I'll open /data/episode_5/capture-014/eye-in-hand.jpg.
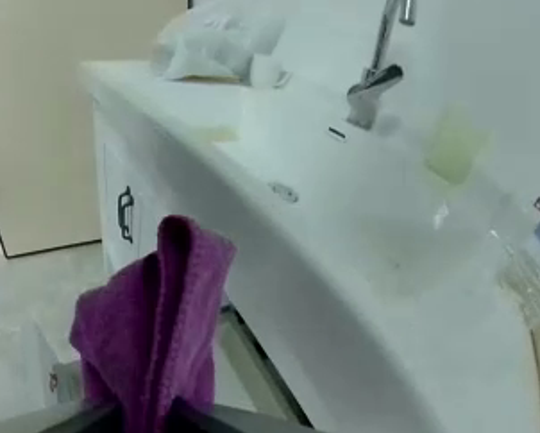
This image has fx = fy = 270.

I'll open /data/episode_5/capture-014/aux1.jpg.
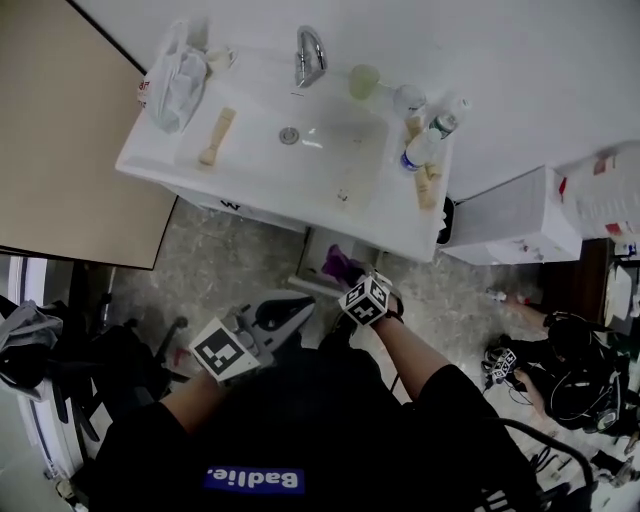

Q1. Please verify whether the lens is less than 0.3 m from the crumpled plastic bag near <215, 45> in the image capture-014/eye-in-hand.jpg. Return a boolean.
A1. false

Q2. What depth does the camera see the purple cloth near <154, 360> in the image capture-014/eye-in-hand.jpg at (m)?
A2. around 0.081 m

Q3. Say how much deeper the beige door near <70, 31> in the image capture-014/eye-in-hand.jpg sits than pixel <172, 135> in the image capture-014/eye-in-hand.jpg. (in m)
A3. around 0.485 m

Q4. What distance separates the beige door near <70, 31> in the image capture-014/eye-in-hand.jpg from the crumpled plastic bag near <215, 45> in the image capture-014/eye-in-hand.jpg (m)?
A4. around 0.614 m

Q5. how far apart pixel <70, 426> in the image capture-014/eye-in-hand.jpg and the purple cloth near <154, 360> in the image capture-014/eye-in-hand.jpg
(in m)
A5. around 0.037 m

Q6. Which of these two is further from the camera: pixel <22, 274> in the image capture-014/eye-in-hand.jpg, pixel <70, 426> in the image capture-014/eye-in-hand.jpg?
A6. pixel <22, 274> in the image capture-014/eye-in-hand.jpg

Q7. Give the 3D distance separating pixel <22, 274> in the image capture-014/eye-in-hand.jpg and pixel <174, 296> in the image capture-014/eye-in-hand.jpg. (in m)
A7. around 1.249 m

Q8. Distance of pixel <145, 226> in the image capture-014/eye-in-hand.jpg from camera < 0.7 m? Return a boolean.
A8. true

